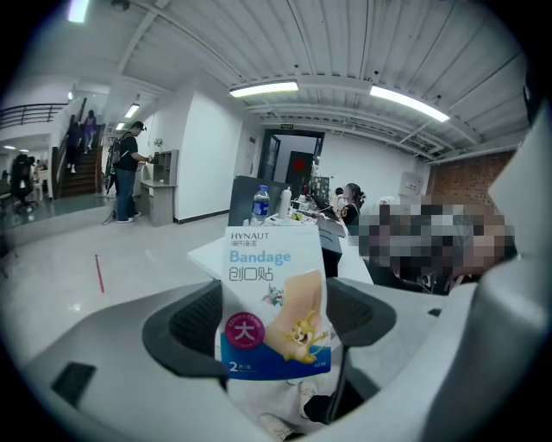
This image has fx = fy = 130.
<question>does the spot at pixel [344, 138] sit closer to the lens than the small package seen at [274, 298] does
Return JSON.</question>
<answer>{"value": false}</answer>
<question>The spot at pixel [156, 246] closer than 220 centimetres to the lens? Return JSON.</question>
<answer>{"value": true}</answer>
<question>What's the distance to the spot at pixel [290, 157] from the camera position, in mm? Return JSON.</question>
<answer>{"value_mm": 3872}</answer>
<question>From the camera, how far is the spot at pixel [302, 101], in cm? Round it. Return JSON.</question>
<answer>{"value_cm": 218}</answer>
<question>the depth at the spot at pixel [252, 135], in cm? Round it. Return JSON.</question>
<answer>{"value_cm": 325}</answer>
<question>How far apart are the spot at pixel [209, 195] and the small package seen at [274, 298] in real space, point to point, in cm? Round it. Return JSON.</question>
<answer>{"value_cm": 293}</answer>
